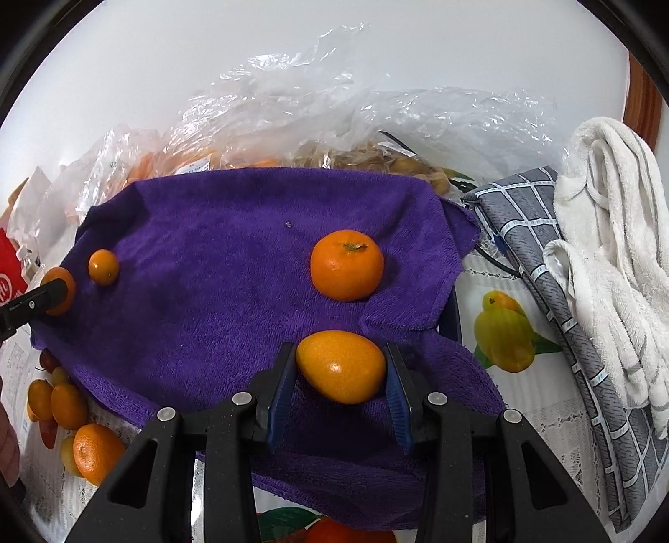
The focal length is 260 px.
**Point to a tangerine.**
(346, 265)

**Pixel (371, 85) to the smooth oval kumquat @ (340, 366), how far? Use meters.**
0.238

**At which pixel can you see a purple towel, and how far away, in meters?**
(209, 293), 0.157 meters

